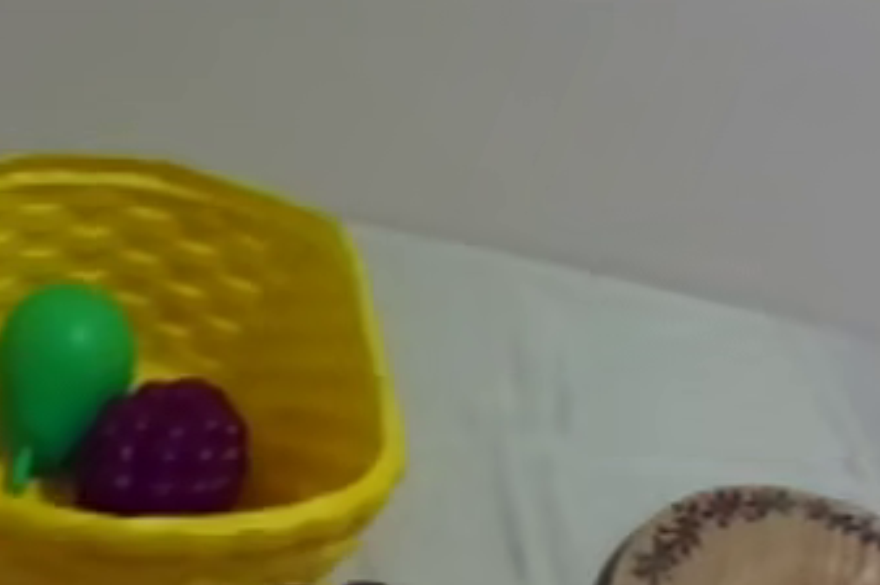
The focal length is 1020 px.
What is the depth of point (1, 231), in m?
0.446
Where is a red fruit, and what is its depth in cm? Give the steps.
Position in the image: (163, 463)
Endpoints: (82, 447), (246, 447)
Size in the image = 246 − 82 = 164 px
True size ≈ 6.7 cm
Distance = focal length × true size ÷ size in the image = 1020 × 6.7 ÷ 164 = 41.7 cm
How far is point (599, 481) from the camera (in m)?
0.523
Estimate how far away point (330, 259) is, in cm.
44.2
